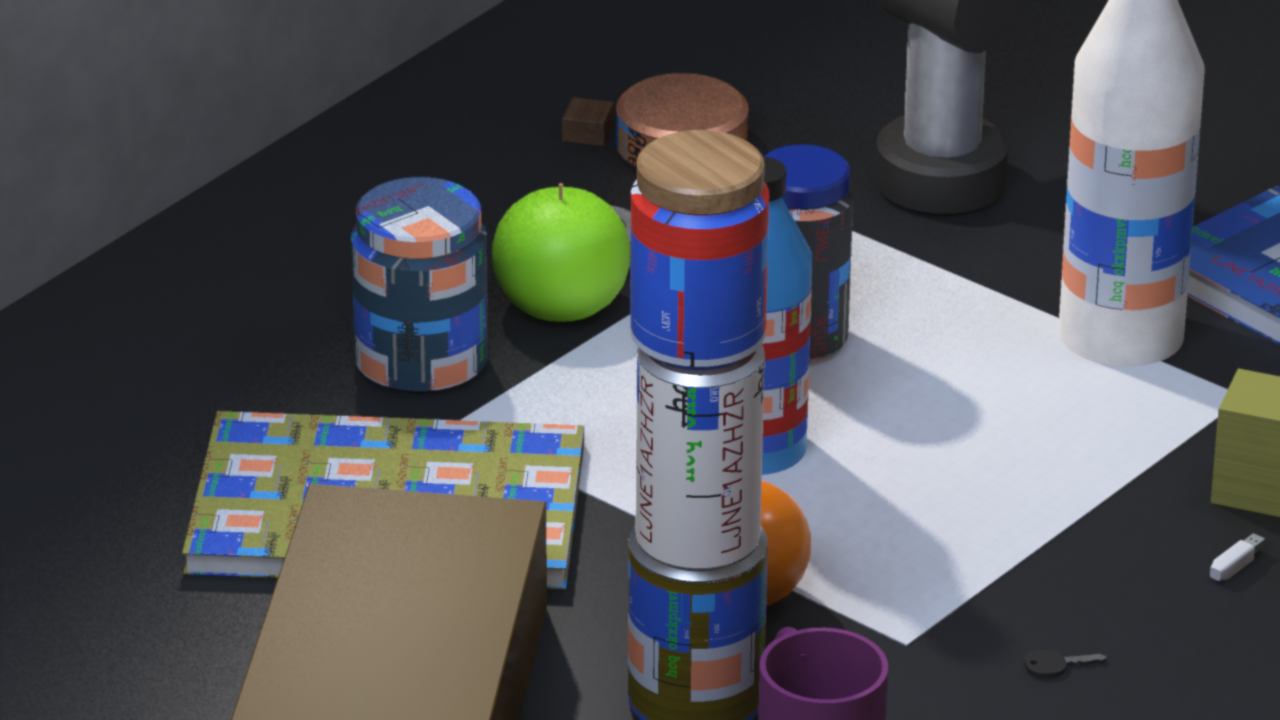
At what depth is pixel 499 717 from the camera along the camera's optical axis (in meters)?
2.571

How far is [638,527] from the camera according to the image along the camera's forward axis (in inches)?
102.08

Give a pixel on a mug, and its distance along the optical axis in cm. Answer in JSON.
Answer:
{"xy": [822, 676], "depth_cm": 258.5}

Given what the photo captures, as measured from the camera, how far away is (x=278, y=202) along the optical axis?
122.89 inches

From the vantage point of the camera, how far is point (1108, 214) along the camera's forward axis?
114.49 inches

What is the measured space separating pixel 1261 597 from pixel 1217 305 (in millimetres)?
307

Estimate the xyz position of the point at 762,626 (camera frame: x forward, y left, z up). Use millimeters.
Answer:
(2630, -66, -143)

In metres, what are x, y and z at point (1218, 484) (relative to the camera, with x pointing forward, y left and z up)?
(2.831, -0.333, -0.072)

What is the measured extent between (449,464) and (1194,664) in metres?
0.450

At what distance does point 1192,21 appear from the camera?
10.936 feet

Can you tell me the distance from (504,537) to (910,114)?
554 mm

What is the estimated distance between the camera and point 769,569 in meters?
2.705

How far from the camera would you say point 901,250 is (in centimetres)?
307.6

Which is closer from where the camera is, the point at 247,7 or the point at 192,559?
the point at 192,559

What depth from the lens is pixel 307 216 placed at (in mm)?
3107

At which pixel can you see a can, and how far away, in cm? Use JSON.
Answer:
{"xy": [695, 637], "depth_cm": 260.4}

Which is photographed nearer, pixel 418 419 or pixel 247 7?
pixel 418 419

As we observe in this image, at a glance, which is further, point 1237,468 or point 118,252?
point 118,252

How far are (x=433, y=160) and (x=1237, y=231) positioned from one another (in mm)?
519
